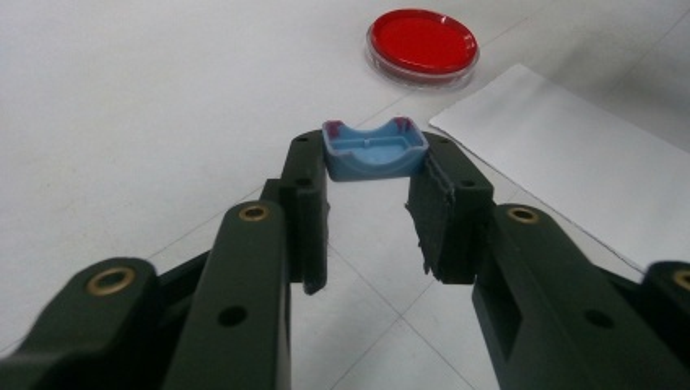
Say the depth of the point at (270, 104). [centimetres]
I'd say 21.9 cm.
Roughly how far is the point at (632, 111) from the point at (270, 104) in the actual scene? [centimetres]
That's roughly 24.7 cm.
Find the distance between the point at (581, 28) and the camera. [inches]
12.0 in or so.
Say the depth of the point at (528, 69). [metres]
It's 0.263 m away.
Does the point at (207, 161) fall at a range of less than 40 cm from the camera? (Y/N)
Y.
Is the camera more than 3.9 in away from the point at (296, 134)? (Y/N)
Y.
